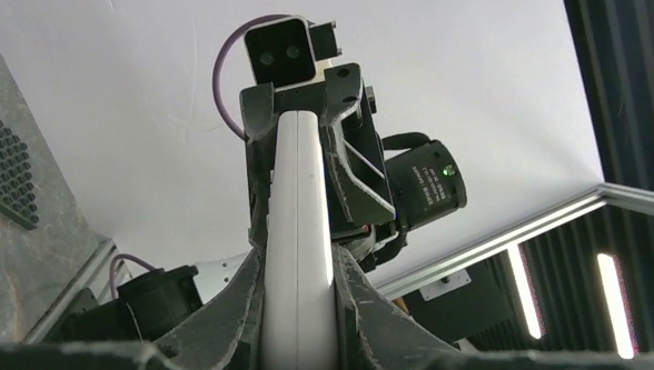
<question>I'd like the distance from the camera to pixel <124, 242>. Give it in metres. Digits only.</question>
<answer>0.811</answer>
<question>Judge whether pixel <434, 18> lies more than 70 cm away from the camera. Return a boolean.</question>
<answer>true</answer>
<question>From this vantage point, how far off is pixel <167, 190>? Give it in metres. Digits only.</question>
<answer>0.813</answer>
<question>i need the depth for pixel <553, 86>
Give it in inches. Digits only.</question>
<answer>36.8</answer>
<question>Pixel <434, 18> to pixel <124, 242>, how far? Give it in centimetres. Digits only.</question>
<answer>67.3</answer>
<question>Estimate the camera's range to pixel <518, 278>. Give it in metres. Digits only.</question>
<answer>4.214</answer>
